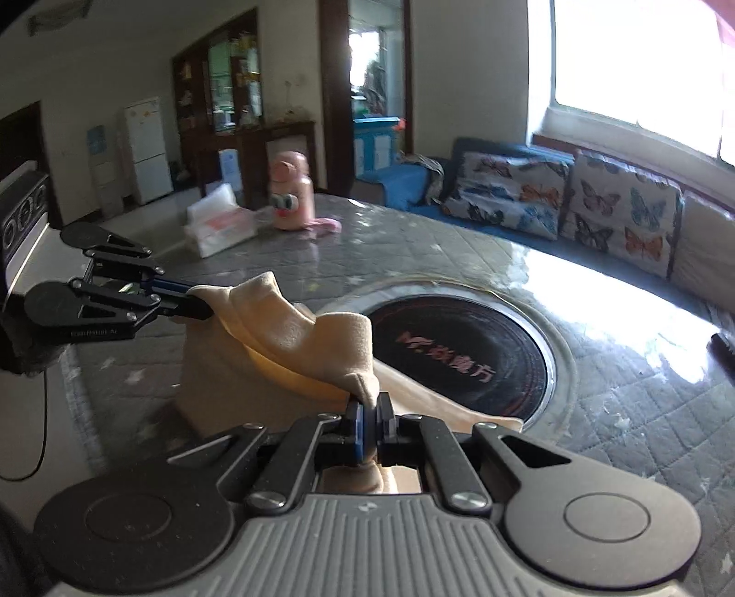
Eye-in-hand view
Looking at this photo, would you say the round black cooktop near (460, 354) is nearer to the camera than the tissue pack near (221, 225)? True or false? true
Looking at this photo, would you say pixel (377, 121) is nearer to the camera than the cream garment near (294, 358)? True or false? false
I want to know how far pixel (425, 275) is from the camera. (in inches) 19.5 in
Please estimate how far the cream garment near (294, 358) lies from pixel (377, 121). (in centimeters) 365.4 cm
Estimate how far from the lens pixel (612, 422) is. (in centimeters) 26.4 cm
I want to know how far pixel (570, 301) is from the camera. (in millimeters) 438 mm
